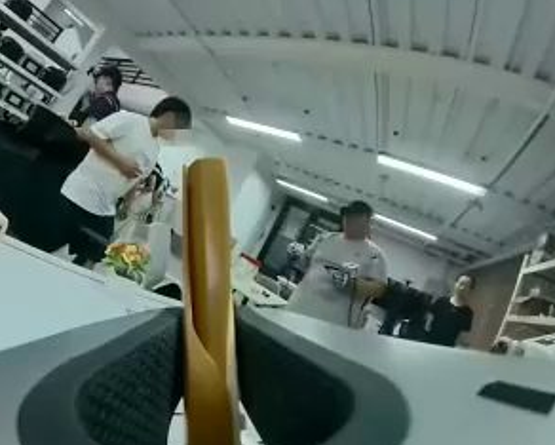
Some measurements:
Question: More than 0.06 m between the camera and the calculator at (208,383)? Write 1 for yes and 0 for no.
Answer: 1

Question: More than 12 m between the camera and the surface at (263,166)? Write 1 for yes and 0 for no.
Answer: 0

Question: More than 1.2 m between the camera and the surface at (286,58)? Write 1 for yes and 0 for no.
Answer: 1

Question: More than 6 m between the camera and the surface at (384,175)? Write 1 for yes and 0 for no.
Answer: 0

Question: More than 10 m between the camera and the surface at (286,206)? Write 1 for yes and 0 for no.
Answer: 0

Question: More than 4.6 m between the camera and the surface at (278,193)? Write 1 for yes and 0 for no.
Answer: 1

